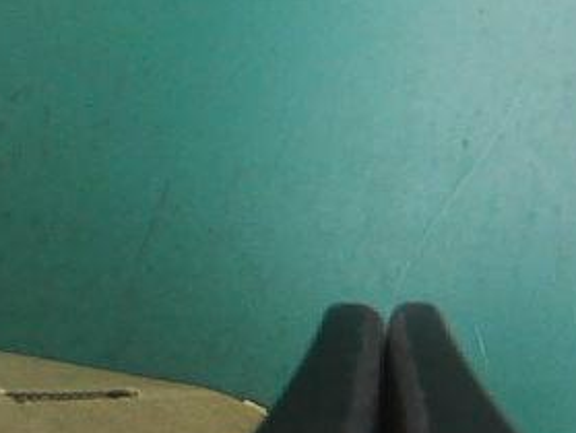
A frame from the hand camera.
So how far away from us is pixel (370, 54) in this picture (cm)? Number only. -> 29
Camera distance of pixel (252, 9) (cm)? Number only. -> 30
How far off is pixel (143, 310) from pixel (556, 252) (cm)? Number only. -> 12
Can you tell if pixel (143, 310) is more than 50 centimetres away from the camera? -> No.
